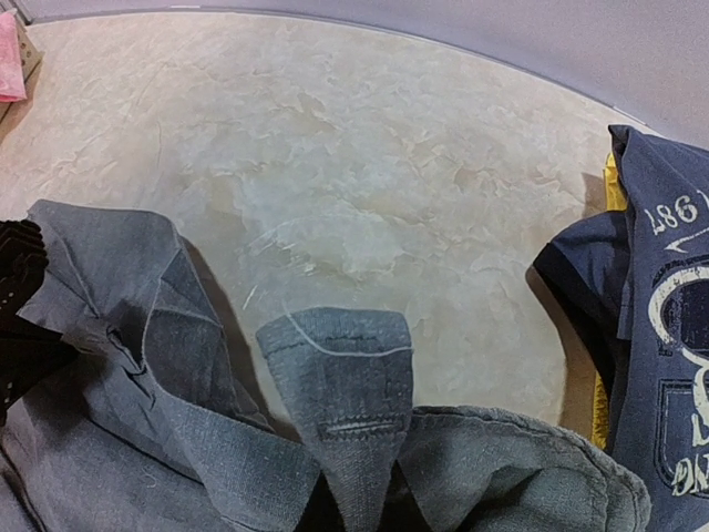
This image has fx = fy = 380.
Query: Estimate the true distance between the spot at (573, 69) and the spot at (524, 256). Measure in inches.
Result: About 8.5 in, straight-line.
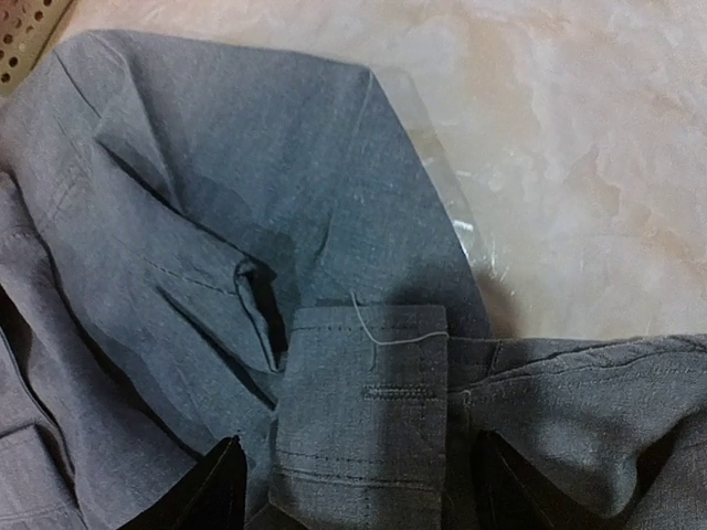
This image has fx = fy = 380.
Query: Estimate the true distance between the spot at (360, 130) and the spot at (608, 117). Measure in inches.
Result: About 3.5 in, straight-line.
